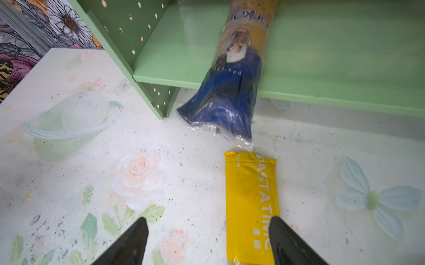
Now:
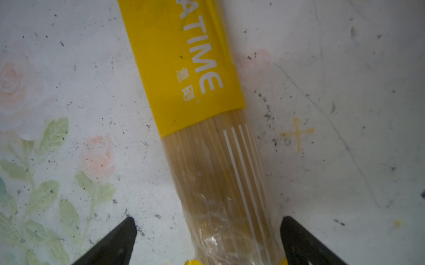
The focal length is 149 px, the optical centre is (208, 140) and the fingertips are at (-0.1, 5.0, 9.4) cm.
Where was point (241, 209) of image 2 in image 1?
out of view
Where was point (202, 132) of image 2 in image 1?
out of view
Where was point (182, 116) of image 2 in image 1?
[251, 256]
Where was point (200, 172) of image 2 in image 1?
out of view
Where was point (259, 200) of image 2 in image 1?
out of view
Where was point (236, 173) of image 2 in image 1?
out of view
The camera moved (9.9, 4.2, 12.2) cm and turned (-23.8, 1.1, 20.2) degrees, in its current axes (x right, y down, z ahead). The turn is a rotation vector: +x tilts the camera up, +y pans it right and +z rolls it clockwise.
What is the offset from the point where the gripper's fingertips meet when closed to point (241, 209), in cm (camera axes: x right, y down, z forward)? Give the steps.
In image 1: out of view, so can't triangulate
Estimated depth: about 9.8 cm
Right of the camera: about 2.2 cm
Down from the camera: about 4.3 cm
Offset = (right, down, depth) - fingertips = (2.2, 4.3, 9.8) - (-0.1, 5.0, 9.4) = (2.3, -0.7, 0.4) cm
Would the fingertips close on that exact spot? maybe
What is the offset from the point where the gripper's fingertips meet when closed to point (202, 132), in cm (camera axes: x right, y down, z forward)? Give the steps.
In image 1: out of view, so can't triangulate
Estimated depth: about 10.2 cm
Right of the camera = (x - centre x) * depth / focal length = (202 - 208) * 10.2 / 149 = -0.4 cm
Down from the camera = (y - centre y) * depth / focal length = (132 - 140) * 10.2 / 149 = -0.5 cm
Offset = (right, down, depth) - fingertips = (-0.4, -0.5, 10.2) - (-0.1, 5.0, 9.4) = (-0.3, -5.5, 0.8) cm
Would the fingertips close on that exact spot? no
